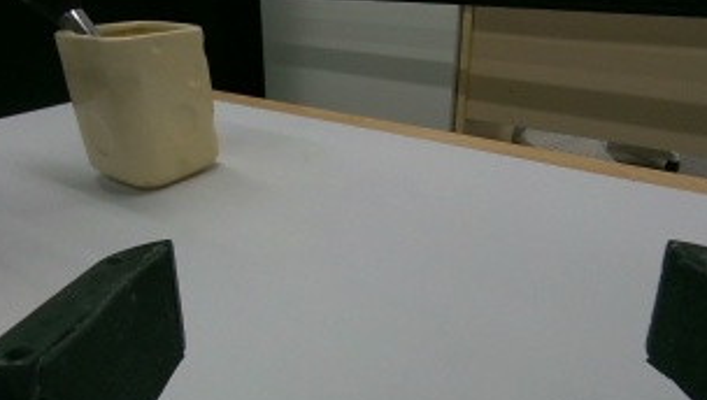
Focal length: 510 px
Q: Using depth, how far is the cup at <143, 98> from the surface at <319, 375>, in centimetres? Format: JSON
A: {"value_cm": 24.2}
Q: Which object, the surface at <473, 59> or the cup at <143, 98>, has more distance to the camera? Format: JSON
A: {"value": "surface at <473, 59>"}
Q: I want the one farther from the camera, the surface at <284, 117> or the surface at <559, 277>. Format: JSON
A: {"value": "surface at <284, 117>"}
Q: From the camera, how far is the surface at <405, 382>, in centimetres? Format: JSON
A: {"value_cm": 20.4}
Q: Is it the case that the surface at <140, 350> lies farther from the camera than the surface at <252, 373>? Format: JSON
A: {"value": false}
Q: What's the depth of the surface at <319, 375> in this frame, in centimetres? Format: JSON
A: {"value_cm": 20.9}
